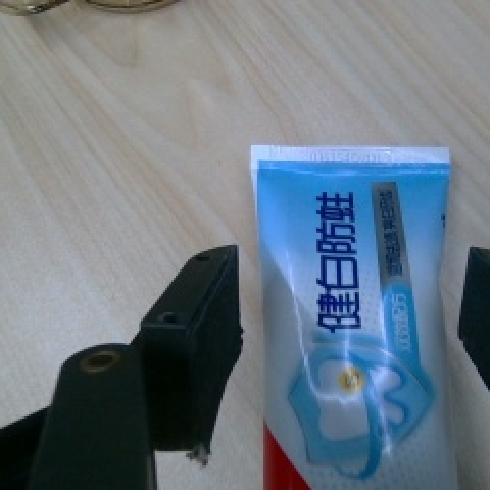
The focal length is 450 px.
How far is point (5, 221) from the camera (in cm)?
14.2
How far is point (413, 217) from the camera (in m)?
0.119
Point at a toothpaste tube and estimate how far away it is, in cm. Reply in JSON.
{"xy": [352, 201], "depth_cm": 11.8}
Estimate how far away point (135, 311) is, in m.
0.131
